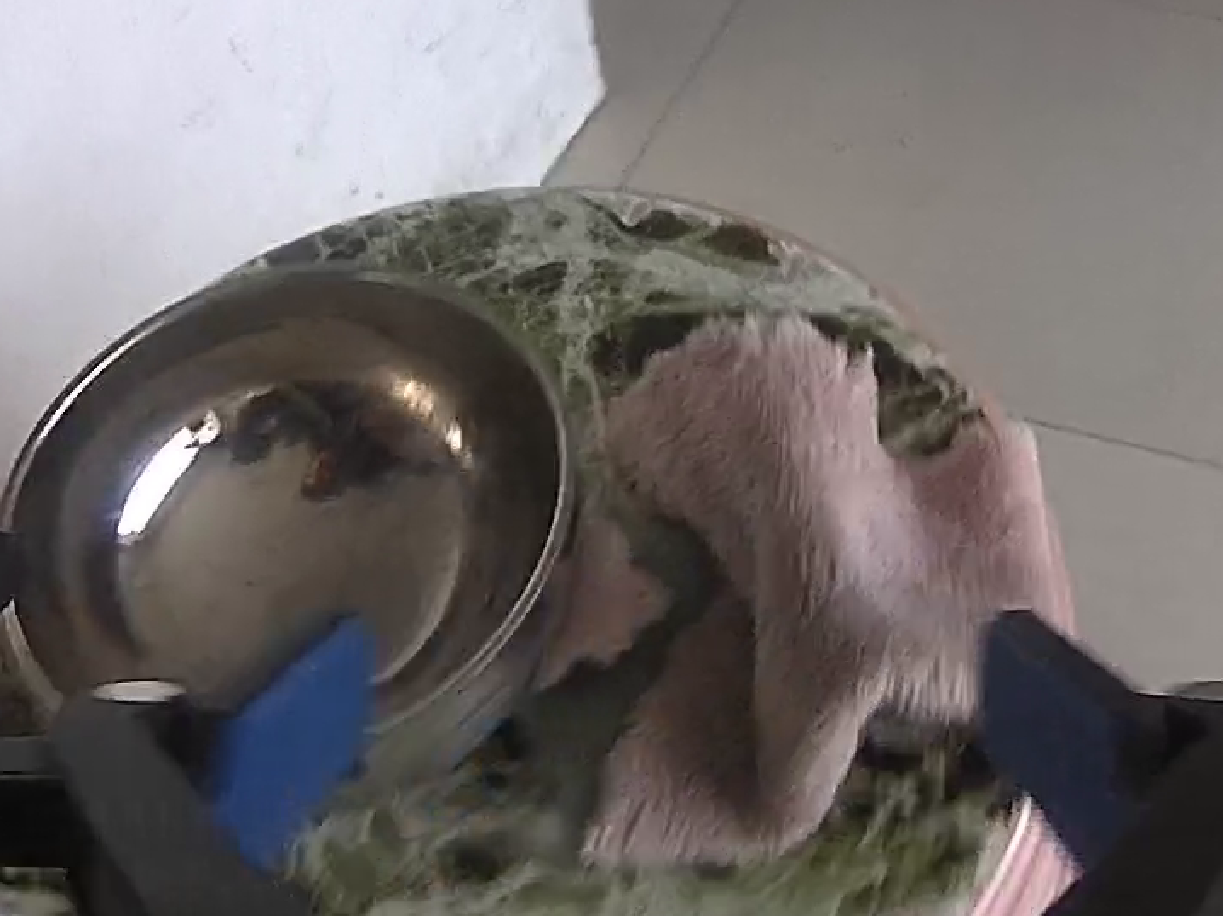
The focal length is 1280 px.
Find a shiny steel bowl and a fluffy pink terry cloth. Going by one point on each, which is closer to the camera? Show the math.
Shiny steel bowl: at (293, 452), depth ≈ 26.2 cm
Fluffy pink terry cloth: at (862, 559), depth ≈ 23.7 cm
Comparison: 23.7 < 26.2
Answer: fluffy pink terry cloth
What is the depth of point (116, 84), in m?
0.635
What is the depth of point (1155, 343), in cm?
95.9
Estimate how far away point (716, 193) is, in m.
1.125
